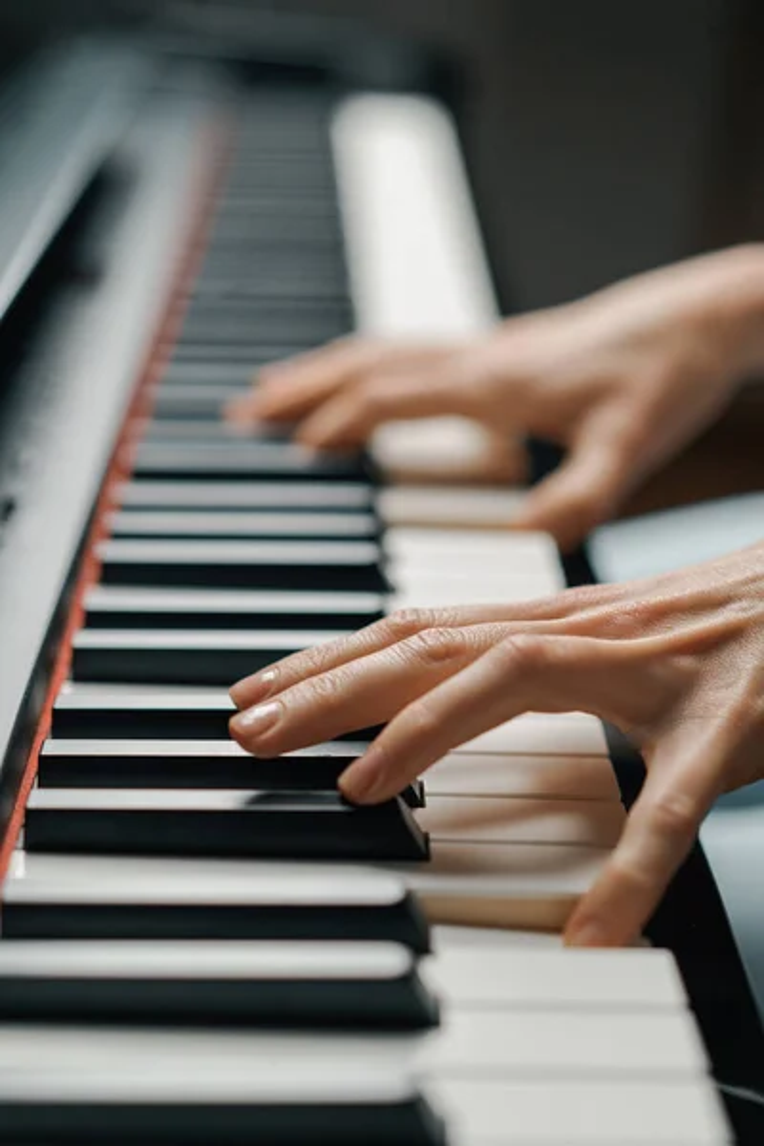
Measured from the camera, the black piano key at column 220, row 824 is 54.2 centimetres away.
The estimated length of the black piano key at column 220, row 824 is 9.3 centimetres.
